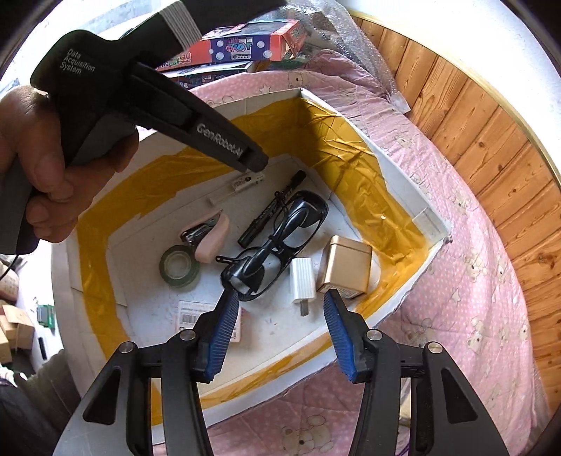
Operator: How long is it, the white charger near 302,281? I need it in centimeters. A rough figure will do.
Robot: 6 centimeters
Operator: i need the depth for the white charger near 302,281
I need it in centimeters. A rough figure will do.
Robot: 21 centimeters
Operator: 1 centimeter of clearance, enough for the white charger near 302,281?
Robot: nope
